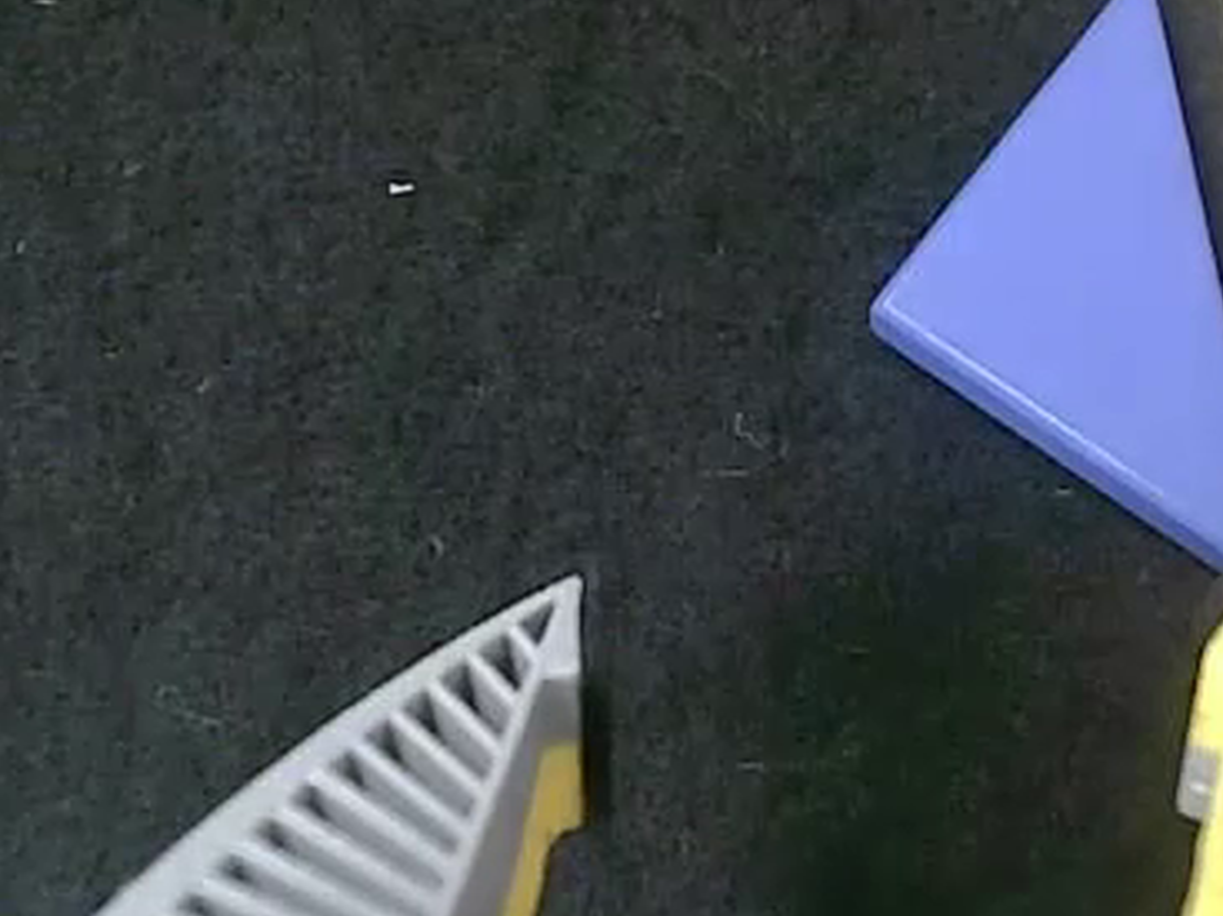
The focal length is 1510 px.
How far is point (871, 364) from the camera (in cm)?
15.7
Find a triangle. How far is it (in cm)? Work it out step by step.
Position in the image: (1061, 288)
Edge pixels: (891, 342), (1213, 271)
Size in the image = sqrt((1213 - 891)**2 + (342 - 271)**2) = 330 px
Actual size ~ 3.2 cm
Depth = focal length * actual size / size in the image = 1510 * 3.2 / 330 = 14.6 cm
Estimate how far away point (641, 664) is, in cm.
15.2
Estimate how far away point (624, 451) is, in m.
0.16
